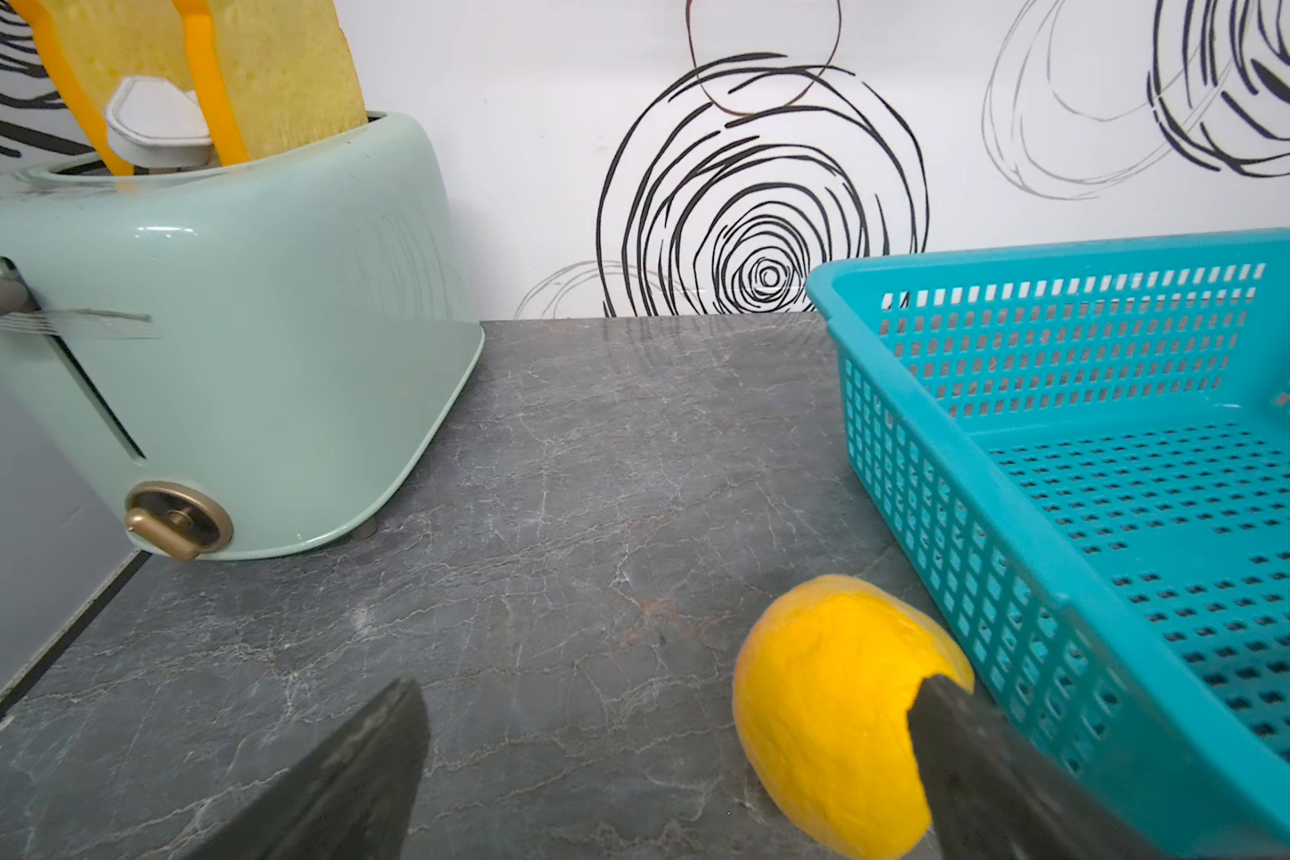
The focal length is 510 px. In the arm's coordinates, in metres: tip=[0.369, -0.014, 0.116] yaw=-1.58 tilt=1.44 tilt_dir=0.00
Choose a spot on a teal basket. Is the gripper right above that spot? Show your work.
Teal basket: at (1052, 258)
Spot straight below the gripper: below the picture
Error right in the picture: about 0.218 m
Error up in the picture: about 0.237 m
Picture right, in the arm's axes = (cos(yaw), sin(yaw)) = (cos(-1.58), sin(-1.58)) = (-0.009, -1.000)
Picture up, in the arm's axes = (-sin(yaw), cos(yaw)) = (1.000, -0.009)
Move = error right * picture right + error up * picture up = 0.218 * (-0.009, -1.000) + 0.237 * (1.000, -0.009) = (0.235, -0.220) m
Goal = tip + move = (0.369, -0.014) + (0.235, -0.220) = (0.604, -0.234) m
Distance to move = sqrt(0.235^2 + (-0.220)^2) = 0.322 m
Lined up (within 0.02 m)? 0.322 >= 0.02, so no
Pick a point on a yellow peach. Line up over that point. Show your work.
Yellow peach: at (826, 706)
Spot straight below the gripper: below the picture
Error right in the picture: about 0.043 m
Error up in the picture: about 0.023 m
Picture right, in the arm's axes = (cos(yaw), sin(yaw)) = (cos(-1.58), sin(-1.58)) = (-0.009, -1.000)
Picture up, in the arm's axes = (-sin(yaw), cos(yaw)) = (1.000, -0.009)
Move = error right * picture right + error up * picture up = 0.043 * (-0.009, -1.000) + 0.023 * (1.000, -0.009) = (0.023, -0.043) m
Goal = tip + move = (0.369, -0.014) + (0.023, -0.043) = (0.392, -0.057) m
Distance to move = sqrt(0.023^2 + (-0.043)^2) = 0.049 m
Lined up before moving (within 0.02 m)? 0.049 >= 0.02, so no
